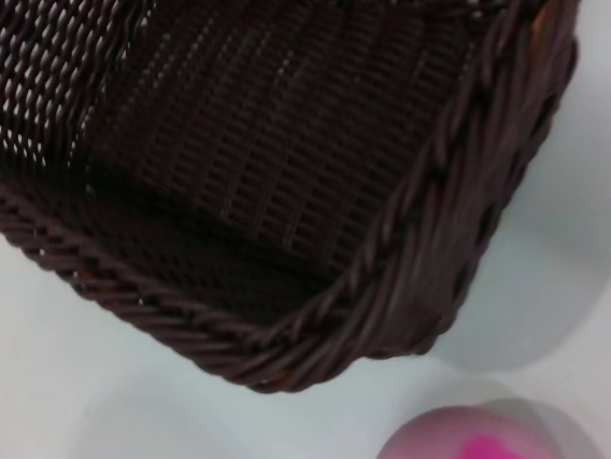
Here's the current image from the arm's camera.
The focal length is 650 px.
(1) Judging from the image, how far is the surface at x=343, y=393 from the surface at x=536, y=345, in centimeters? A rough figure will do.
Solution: 9
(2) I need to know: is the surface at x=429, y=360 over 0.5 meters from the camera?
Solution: no
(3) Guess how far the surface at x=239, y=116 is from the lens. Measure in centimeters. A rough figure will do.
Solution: 36
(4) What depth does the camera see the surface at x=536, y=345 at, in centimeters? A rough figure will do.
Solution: 28
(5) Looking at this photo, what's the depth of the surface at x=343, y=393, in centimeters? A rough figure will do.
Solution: 31
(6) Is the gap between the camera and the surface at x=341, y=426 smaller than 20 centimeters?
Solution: no
